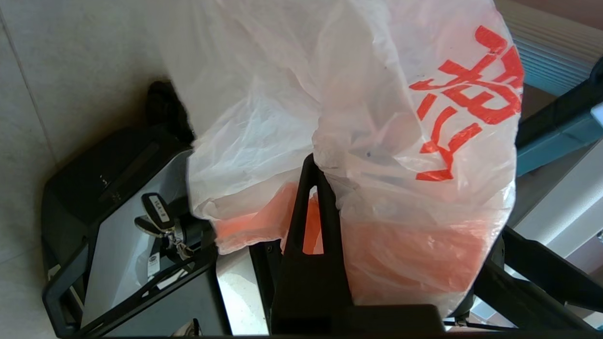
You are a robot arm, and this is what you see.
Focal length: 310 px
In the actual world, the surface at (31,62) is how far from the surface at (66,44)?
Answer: Best guess: 5.5 centimeters.
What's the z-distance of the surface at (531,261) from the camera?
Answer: The camera is 33.4 centimeters from the surface at (531,261).
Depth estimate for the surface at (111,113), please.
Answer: 59.0 centimeters or so.
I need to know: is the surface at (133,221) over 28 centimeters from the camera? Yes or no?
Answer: Yes
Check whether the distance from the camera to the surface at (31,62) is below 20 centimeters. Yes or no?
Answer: No
